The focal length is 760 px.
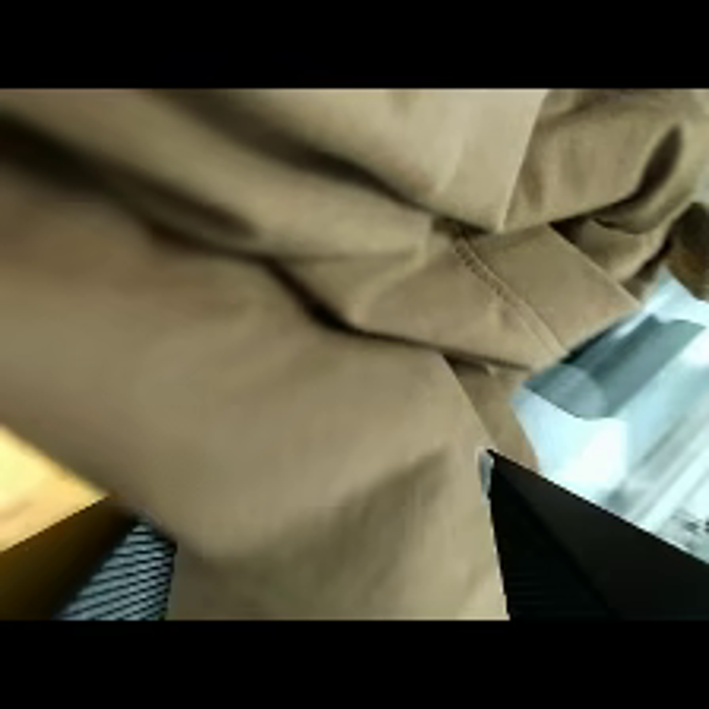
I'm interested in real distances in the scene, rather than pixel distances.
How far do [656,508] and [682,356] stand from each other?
87mm

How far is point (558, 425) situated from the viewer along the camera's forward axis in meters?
0.33

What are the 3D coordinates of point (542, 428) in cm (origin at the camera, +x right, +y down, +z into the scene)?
(9.1, 2.7, 32.7)

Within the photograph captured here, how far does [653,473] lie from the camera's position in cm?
40.6

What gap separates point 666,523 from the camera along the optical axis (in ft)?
1.35

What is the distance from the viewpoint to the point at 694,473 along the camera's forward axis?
17.01 inches

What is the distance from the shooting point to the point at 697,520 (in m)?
0.41

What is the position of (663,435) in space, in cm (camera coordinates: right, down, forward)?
(17.5, 3.6, 39.9)

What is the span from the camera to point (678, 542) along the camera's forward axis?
1.314 feet

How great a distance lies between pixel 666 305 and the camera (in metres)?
0.38

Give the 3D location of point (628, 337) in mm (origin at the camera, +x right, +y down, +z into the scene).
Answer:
(145, -14, 368)

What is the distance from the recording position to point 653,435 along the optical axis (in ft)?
1.27

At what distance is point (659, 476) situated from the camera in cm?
41.2
